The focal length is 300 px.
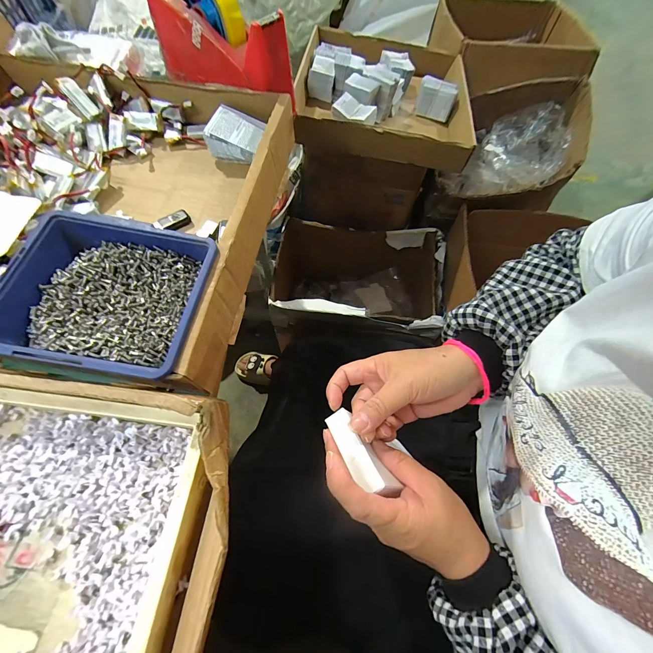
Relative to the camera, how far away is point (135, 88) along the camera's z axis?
365 mm

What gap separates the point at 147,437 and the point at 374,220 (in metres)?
0.807

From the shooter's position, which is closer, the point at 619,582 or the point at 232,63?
the point at 619,582

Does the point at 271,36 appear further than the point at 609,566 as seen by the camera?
Yes

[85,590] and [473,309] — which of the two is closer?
[85,590]

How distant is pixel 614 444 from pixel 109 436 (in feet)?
1.092

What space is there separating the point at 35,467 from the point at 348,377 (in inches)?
9.55

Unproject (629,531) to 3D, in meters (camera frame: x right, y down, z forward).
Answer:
(0.160, 0.108, 0.160)

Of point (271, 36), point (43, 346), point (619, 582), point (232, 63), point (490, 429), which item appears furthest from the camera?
point (232, 63)

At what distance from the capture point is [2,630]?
18.5 cm

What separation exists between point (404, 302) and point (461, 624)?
74.1 cm

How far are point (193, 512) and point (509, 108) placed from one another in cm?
104.6

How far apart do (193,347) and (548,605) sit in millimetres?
279

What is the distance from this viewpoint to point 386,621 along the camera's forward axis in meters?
0.334

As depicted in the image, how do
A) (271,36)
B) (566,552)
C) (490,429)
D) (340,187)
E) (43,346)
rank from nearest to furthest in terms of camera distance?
(566,552)
(43,346)
(490,429)
(271,36)
(340,187)

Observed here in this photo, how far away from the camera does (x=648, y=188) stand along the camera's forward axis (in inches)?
60.61

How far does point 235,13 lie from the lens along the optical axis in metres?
0.336

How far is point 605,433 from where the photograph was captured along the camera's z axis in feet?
0.595

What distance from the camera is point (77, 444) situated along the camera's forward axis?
8.79 inches

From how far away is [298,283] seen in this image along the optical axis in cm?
107.7

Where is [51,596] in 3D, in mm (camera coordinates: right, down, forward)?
(-173, 170, 191)

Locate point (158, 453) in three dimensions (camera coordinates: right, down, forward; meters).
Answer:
(-0.124, 0.094, 0.225)

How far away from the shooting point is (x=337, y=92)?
67.5cm
